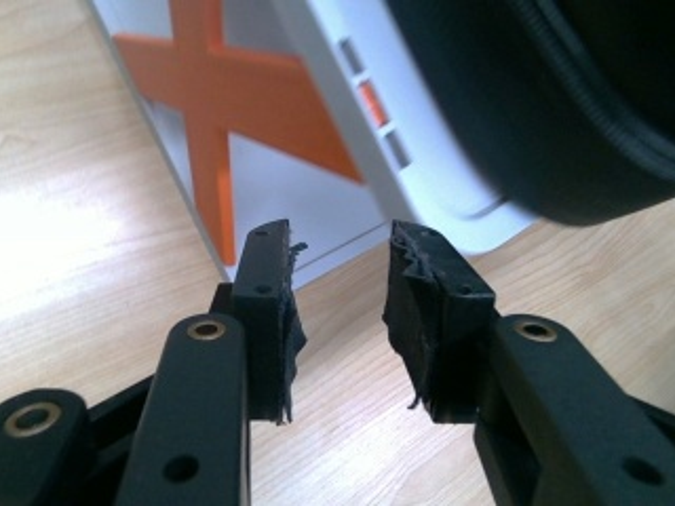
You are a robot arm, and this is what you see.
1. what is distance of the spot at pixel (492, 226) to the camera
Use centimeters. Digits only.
12.6
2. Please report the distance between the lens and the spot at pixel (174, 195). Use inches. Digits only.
10.2
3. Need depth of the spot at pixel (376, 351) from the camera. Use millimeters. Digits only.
306
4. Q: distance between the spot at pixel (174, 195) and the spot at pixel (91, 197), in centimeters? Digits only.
4.4
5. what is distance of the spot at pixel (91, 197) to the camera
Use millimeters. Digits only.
237
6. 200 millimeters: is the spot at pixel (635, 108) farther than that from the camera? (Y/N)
N
